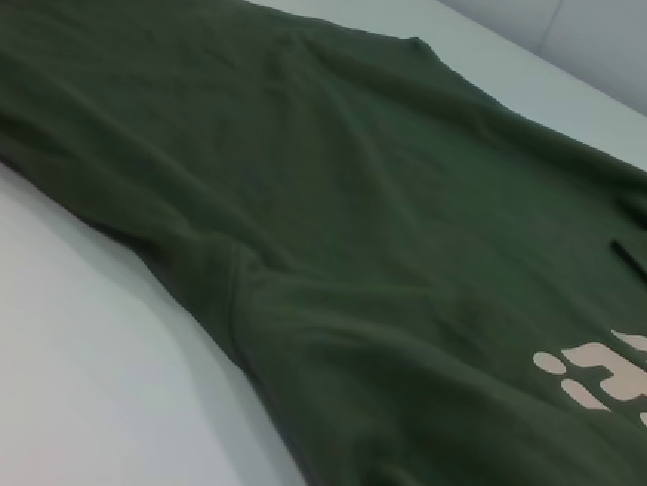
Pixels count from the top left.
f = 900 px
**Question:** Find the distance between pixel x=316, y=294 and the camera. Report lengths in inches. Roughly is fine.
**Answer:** Pixel x=316, y=294 sits about 13 in away.

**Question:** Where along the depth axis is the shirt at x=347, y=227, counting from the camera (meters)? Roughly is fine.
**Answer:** The depth is 0.41 m.

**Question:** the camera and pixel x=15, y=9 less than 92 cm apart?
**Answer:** yes

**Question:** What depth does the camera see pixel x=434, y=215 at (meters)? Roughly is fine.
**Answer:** Depth: 0.47 m.

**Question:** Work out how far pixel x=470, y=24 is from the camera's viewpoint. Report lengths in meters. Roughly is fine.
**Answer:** Somewhere near 1.13 m.

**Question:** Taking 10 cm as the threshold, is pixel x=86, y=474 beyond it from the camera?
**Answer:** yes

